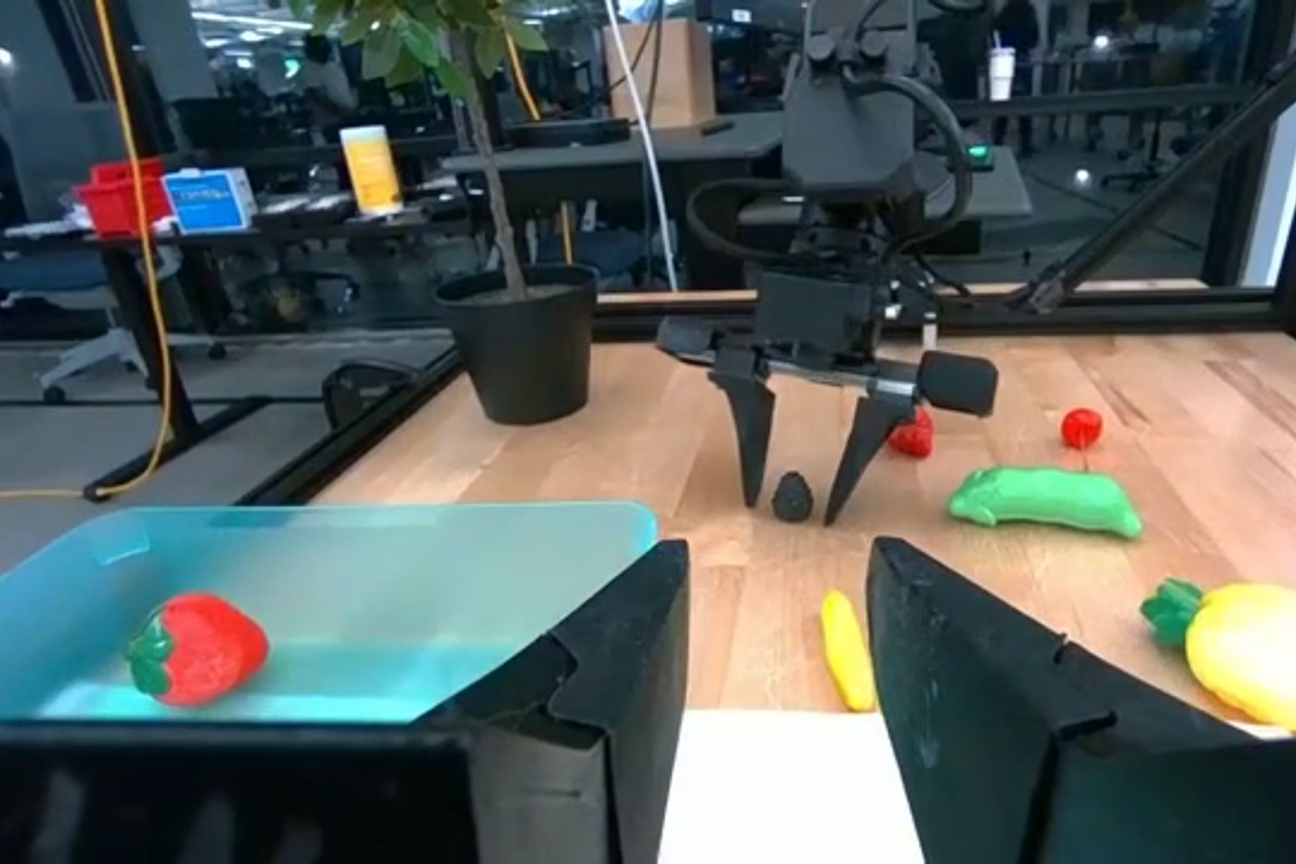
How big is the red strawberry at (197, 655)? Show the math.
Actual size ≈ 4.4 cm
Edge pixels: (154, 613), (231, 689)
Apparent size = √((231 − 154)² + (689 − 613)²) = 108 px
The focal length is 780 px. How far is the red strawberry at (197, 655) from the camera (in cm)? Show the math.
Depth = focal length × actual size / apparent size = 780 × 4.4 / 108 = 31.8 cm
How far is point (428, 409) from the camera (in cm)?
63.4
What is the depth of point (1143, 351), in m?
0.66
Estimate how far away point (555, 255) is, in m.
2.54
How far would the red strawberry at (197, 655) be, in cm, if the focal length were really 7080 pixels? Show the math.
Depth = focal length × actual size / apparent size = 7080 × 4.4 / 108 = 288.4 cm
